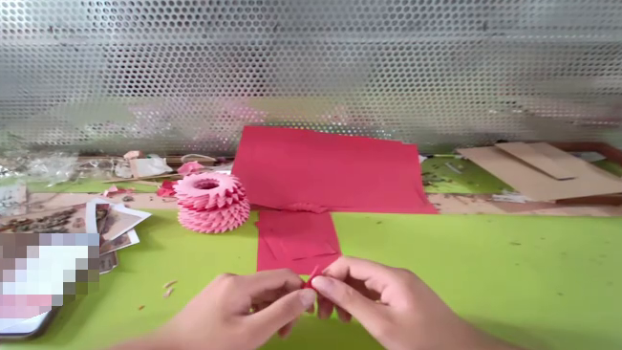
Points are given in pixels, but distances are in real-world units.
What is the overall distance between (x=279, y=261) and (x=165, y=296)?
0.455 ft

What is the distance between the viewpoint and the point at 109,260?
318 mm

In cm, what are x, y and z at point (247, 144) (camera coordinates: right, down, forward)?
(-11.4, -6.8, 55.1)

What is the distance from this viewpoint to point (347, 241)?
39.4 cm

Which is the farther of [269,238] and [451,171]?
[451,171]

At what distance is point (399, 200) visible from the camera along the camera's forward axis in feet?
1.657

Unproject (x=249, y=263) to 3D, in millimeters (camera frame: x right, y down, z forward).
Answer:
(-73, 141, 340)

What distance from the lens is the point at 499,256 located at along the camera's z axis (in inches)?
15.57

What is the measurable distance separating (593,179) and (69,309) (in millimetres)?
795

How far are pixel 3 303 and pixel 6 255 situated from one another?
0.426 ft

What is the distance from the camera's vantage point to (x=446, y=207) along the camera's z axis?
0.516 metres

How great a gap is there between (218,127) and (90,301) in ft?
2.102

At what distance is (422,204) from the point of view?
510 millimetres

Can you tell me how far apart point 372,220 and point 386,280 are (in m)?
0.232

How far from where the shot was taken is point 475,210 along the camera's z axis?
510mm

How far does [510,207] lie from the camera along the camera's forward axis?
1.740 ft

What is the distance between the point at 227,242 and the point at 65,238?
1.929ft

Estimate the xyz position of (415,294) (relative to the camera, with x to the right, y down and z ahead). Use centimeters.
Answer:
(7.5, 11.3, 21.2)

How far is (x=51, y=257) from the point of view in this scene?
11.10 inches
